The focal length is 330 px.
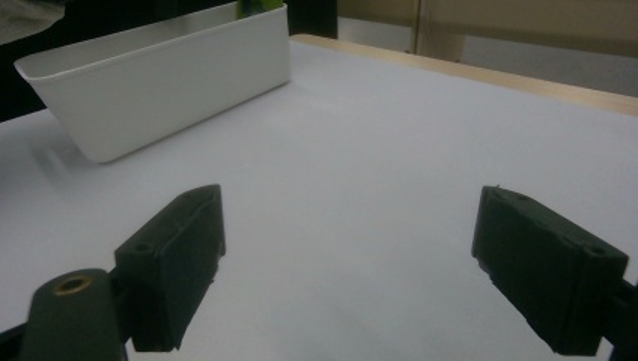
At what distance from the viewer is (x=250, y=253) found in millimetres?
227

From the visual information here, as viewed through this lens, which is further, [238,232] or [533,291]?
[238,232]

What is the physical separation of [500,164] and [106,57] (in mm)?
423

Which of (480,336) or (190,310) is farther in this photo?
(480,336)

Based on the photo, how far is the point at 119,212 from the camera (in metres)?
0.27

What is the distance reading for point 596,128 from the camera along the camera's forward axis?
0.29m

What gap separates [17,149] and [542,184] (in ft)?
1.77

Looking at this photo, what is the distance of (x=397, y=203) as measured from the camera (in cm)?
25.1

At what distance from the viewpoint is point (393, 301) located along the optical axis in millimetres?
189

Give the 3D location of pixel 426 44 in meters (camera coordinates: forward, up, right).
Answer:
(1.796, 0.748, 0.595)

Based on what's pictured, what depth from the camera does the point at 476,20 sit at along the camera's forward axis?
1.56 m

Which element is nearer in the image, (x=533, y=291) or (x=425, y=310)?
(x=533, y=291)

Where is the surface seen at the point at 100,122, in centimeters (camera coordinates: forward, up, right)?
(30.6, 5.4, -20.6)

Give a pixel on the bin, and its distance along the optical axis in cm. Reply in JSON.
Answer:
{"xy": [164, 68], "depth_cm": 32.5}

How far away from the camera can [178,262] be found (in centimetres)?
6.8

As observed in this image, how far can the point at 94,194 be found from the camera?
0.29 m

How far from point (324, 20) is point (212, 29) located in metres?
1.20

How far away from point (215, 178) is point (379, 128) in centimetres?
16.9
